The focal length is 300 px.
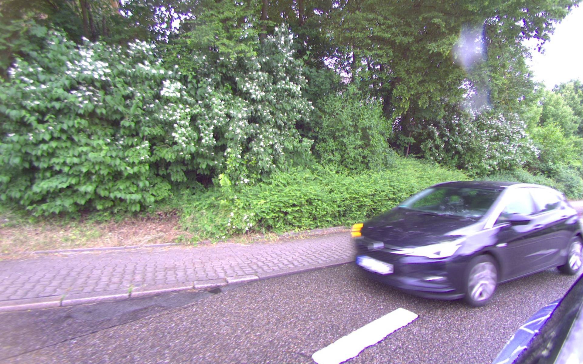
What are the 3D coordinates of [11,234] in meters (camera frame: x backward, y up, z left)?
(-5.48, -0.98, 5.02)

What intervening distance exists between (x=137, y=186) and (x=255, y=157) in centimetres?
256

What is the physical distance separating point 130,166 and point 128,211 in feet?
3.30

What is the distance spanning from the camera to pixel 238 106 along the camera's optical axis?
6298 millimetres

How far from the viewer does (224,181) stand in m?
7.12

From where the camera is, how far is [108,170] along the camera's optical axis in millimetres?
5678

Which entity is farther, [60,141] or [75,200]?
[75,200]

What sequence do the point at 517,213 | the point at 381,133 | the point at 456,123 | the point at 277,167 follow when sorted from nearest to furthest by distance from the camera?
the point at 517,213 < the point at 277,167 < the point at 381,133 < the point at 456,123

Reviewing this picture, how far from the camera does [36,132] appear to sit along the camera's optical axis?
5.38 m

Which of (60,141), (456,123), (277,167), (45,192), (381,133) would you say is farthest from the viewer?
(456,123)

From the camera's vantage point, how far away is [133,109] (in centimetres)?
586

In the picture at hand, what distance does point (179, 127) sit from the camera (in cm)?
572

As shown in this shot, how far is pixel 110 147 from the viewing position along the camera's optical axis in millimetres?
5719

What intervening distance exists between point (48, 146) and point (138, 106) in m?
1.82

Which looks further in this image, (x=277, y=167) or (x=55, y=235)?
(x=277, y=167)

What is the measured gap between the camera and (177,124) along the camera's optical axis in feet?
18.7

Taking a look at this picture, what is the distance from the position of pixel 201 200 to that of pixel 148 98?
230 cm

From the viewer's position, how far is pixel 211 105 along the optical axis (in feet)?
20.4

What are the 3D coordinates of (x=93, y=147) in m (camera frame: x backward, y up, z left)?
(-5.52, 0.54, 3.55)

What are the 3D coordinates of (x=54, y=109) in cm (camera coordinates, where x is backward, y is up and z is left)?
(-535, 117, 414)

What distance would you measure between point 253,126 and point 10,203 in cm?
505

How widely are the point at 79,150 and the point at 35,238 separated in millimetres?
1668

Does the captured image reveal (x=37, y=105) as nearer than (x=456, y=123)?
Yes
